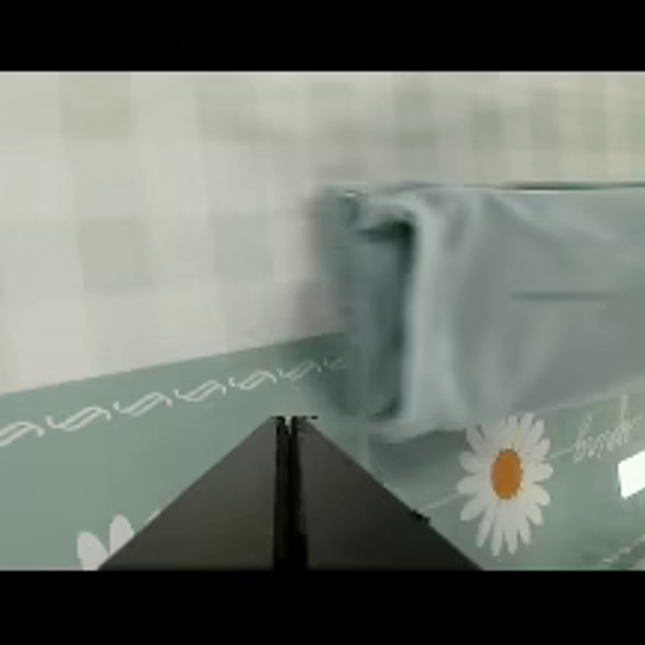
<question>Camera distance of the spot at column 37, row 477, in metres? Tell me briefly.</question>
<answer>Roughly 0.328 m.</answer>
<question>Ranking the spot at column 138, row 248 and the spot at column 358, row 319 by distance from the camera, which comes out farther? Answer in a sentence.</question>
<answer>The spot at column 358, row 319 is farther.</answer>
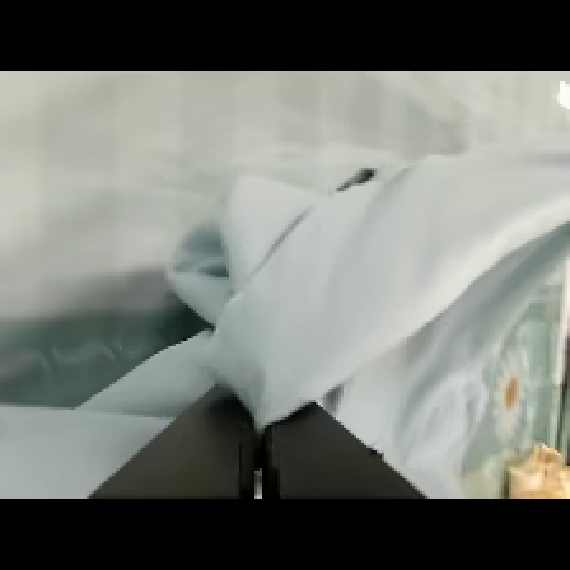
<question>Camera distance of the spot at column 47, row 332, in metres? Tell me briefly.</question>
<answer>Roughly 0.269 m.</answer>
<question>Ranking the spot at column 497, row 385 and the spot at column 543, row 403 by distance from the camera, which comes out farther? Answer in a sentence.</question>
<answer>The spot at column 543, row 403 is farther.</answer>
